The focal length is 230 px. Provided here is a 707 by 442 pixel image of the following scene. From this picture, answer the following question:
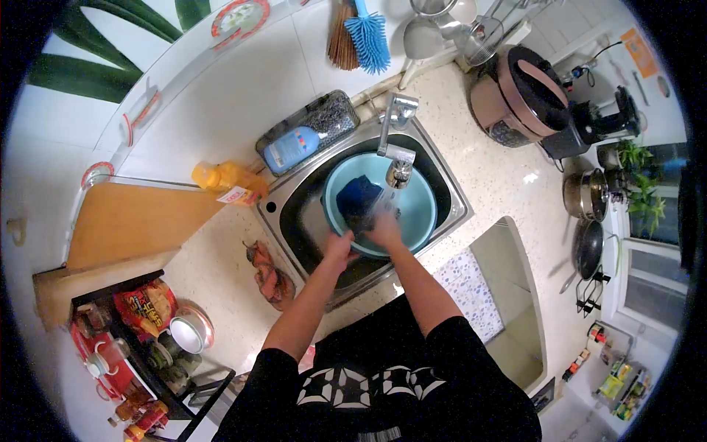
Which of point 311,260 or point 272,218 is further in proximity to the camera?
point 311,260

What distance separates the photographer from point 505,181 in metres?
0.628

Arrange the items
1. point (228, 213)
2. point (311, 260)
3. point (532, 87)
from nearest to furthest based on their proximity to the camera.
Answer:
point (532, 87), point (228, 213), point (311, 260)

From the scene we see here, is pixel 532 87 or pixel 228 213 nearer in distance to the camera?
pixel 532 87

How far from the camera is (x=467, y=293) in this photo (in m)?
1.411

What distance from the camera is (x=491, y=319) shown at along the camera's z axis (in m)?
1.383

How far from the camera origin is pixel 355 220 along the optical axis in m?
0.731

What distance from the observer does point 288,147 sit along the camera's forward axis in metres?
0.493

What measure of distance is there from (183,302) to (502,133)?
1.193 meters

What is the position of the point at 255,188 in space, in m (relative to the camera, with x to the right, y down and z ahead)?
(-0.259, -0.078, 0.603)

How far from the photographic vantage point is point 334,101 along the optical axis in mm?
450

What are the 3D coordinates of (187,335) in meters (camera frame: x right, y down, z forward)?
(-0.536, 0.400, 0.544)

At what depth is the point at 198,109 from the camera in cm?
27.1

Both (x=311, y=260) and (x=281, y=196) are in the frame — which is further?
(x=311, y=260)

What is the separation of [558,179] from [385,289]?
0.812 metres

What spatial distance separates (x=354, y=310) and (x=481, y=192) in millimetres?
538

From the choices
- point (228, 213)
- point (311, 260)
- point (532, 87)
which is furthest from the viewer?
point (311, 260)

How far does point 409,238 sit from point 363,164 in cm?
28.9

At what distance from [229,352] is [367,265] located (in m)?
0.612

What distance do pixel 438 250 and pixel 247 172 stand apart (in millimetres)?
593

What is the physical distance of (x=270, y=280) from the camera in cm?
59.0

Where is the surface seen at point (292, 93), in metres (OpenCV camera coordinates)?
(-0.111, -0.250, 0.406)

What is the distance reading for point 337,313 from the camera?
2.082ft
